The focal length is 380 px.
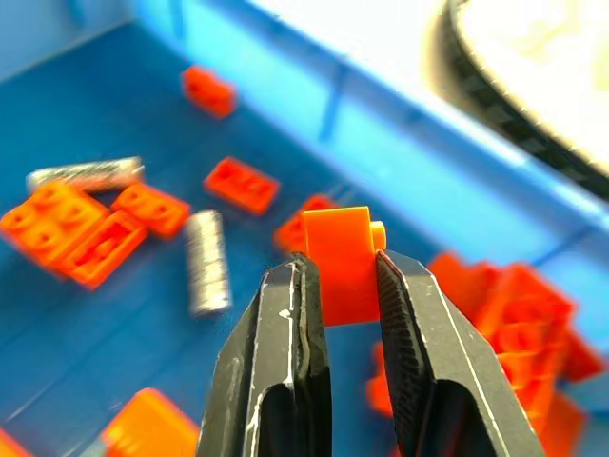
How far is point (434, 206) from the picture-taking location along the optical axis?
17.7cm

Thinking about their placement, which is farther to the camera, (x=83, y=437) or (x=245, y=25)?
(x=245, y=25)

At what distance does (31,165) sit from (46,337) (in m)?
0.093

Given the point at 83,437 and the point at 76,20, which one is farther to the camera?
the point at 76,20

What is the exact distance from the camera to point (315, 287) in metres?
0.078

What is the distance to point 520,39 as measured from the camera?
28.0cm

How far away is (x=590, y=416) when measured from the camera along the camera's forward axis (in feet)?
0.431

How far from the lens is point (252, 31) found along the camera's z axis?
0.614ft

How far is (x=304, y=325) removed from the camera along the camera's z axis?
6.7 centimetres

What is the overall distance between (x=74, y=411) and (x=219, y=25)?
192 millimetres

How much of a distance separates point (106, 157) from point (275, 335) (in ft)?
0.573

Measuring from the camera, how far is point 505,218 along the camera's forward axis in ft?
0.512

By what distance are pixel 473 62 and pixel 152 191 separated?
0.218 meters

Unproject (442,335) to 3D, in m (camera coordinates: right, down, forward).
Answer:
(0.024, 0.018, 0.063)

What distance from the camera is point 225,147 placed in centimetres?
20.7

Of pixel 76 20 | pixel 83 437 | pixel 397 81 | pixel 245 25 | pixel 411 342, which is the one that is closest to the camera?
pixel 411 342

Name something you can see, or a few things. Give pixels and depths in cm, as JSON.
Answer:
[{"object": "orange brick", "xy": [341, 257], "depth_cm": 9.9}]

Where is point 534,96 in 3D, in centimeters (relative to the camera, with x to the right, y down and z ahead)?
(15.6, -8.7, 24.7)
